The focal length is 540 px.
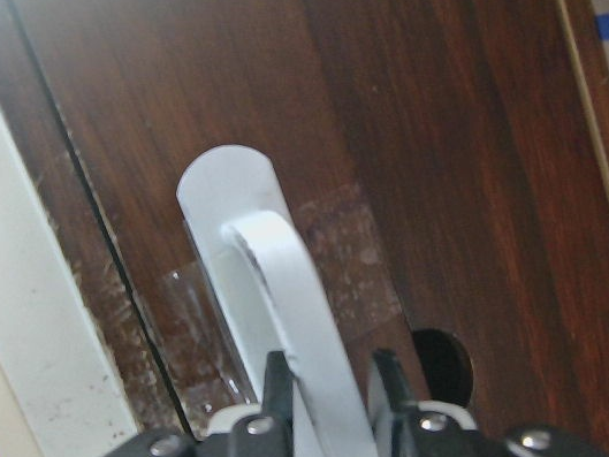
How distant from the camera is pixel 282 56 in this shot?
16.6 cm

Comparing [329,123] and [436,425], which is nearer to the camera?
[436,425]

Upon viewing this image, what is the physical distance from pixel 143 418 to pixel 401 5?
0.154 meters

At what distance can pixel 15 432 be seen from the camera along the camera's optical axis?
15.3 cm

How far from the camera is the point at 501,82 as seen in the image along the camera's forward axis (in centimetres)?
19.5

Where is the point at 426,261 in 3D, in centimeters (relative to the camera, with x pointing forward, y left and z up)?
(18.7, -4.2, -1.2)

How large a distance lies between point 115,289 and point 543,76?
6.54 inches

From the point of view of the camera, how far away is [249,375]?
16.2 centimetres

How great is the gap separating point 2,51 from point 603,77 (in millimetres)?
204

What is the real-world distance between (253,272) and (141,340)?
0.042 metres

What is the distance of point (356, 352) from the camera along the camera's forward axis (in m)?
0.177

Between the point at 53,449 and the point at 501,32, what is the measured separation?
0.201 meters

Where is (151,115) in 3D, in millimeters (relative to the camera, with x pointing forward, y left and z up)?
(154, 44, 32)

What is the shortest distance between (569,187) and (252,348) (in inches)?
5.26

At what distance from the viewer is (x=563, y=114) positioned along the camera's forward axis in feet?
0.665

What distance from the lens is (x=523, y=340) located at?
201 mm

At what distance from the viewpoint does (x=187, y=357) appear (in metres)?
0.159

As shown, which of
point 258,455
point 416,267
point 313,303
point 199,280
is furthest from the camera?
point 416,267

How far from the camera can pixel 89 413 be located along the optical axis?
15.9cm

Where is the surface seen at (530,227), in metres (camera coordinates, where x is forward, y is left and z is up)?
(0.200, -0.083, 0.000)

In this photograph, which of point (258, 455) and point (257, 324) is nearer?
point (258, 455)

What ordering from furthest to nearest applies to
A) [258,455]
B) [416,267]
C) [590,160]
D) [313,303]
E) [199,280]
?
[590,160], [416,267], [199,280], [313,303], [258,455]

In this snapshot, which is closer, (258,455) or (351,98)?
(258,455)
